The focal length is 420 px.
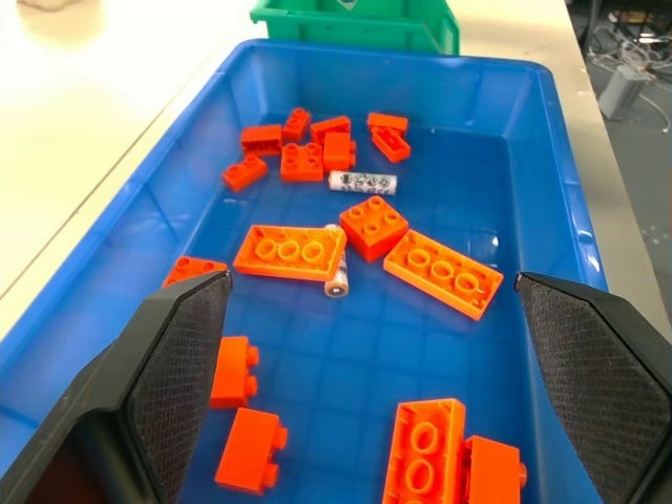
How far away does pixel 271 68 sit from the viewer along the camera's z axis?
0.328 m

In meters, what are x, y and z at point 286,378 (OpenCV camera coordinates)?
(-0.025, 0.061, 0.204)

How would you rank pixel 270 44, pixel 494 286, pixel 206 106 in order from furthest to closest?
1. pixel 270 44
2. pixel 206 106
3. pixel 494 286

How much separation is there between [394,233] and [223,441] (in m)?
0.140

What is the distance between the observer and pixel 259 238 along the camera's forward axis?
0.245m

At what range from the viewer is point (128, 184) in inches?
8.38

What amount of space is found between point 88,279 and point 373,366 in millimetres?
139

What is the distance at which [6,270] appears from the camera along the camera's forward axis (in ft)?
0.845

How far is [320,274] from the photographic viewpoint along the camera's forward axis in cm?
22.2

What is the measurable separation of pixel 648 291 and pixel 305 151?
230 mm

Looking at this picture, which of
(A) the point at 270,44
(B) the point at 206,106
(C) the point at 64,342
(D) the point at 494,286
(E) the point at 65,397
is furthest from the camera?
(A) the point at 270,44

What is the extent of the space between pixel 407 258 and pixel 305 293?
61 millimetres

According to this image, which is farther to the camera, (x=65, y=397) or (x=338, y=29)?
(x=338, y=29)

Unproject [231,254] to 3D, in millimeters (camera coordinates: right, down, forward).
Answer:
(-64, 0, 253)

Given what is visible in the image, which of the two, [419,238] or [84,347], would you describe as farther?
[419,238]

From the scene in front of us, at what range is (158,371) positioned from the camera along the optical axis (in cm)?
6.3

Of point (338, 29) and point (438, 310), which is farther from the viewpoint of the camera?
point (338, 29)

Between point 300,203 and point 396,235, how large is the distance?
2.95 inches

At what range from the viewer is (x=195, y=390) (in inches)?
3.01

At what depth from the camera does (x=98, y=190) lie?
0.303 m

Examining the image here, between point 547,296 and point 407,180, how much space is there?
0.708ft

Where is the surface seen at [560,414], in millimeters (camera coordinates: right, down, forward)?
(45, 32, 82)

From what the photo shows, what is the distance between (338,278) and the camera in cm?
22.6
